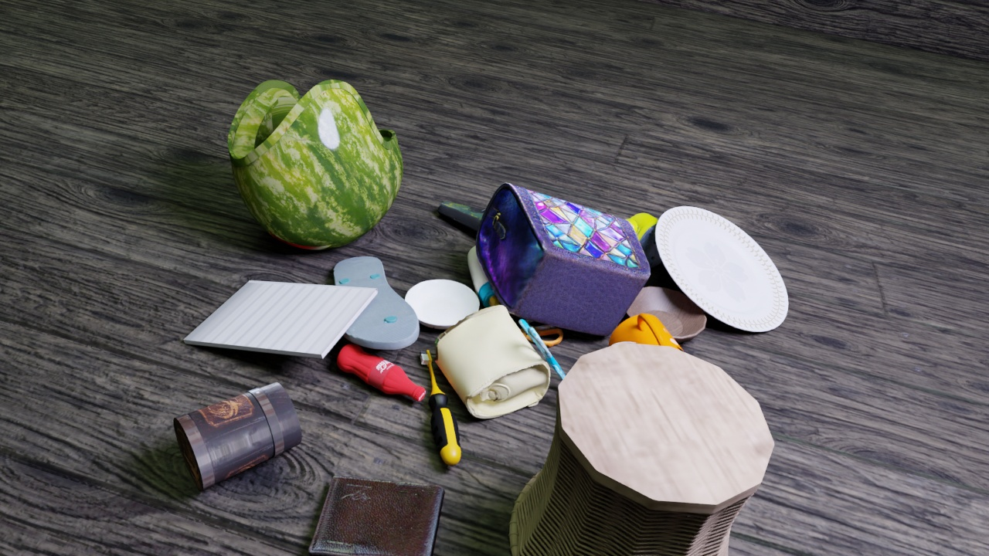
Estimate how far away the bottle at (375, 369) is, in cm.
87.2
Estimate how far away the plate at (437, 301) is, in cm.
99.6
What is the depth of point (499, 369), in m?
0.84
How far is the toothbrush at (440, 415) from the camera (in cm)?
85.2
